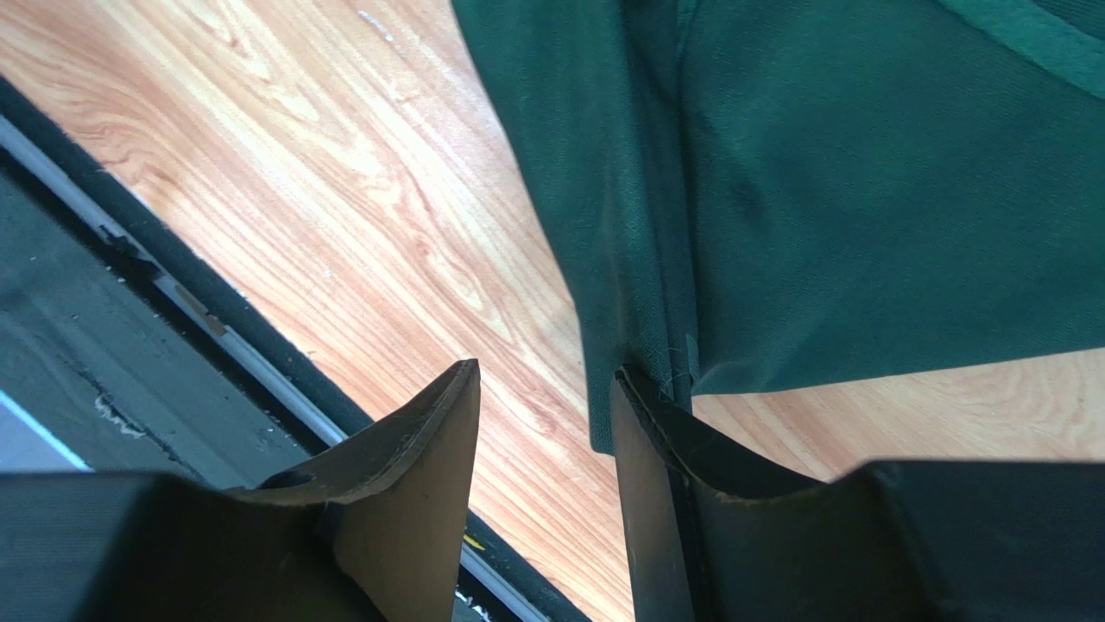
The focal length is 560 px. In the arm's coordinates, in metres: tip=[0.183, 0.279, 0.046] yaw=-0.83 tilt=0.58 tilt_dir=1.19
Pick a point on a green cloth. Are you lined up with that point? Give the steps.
Green cloth: at (811, 165)
Where the gripper would land: (573, 326)
Gap right in the picture: about 0.063 m
Gap up in the picture: about 0.053 m
Picture right, in the arm's axes = (cos(yaw), sin(yaw)) = (cos(-0.83), sin(-0.83)) = (0.675, -0.738)
Picture up, in the arm's axes = (-sin(yaw), cos(yaw)) = (0.738, 0.675)
Move = gap right * picture right + gap up * picture up = 0.063 * (0.675, -0.738) + 0.053 * (0.738, 0.675) = (0.082, -0.011) m
Goal = tip + move = (0.183, 0.279) + (0.082, -0.011) = (0.265, 0.268) m
Length of the move = sqrt(0.082^2 + (-0.011)^2) = 0.083 m
Lined up (within 0.02 m)? 0.083 >= 0.02, so no
